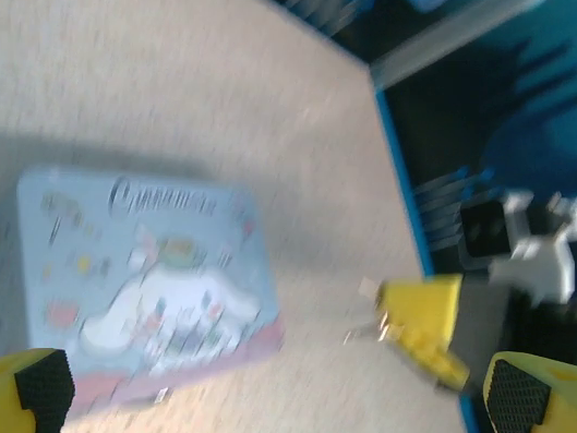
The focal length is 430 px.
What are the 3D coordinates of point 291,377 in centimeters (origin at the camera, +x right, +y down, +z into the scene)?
(0.3, 15.7, 41.3)

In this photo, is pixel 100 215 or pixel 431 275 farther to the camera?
pixel 431 275

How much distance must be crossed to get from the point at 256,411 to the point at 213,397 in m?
0.050

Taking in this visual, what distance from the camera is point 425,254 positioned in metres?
0.775

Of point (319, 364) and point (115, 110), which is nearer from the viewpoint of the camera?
point (115, 110)

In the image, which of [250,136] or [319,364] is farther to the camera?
[250,136]

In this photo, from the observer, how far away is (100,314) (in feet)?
0.712

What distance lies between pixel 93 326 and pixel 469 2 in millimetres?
799

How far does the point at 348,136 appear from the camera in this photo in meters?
0.678

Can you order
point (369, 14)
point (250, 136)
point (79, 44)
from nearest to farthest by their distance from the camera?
point (79, 44)
point (250, 136)
point (369, 14)

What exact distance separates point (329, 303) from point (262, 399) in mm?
155

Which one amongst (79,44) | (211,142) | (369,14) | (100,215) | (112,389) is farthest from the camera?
(369,14)

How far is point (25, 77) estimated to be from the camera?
305mm

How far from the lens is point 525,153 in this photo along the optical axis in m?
0.704

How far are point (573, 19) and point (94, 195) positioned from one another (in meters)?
0.766

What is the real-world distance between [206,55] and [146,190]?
270 mm

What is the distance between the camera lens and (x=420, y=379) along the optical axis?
601 mm

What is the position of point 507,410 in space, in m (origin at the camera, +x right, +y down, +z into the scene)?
(0.044, 0.039, 0.088)

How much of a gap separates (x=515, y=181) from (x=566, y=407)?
0.722 m

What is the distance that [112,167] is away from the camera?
33.8cm

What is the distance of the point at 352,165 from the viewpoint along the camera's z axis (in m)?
0.658

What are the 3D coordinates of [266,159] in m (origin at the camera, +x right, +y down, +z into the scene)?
(-0.026, -0.066, 0.496)

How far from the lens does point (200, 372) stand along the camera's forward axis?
0.824 feet
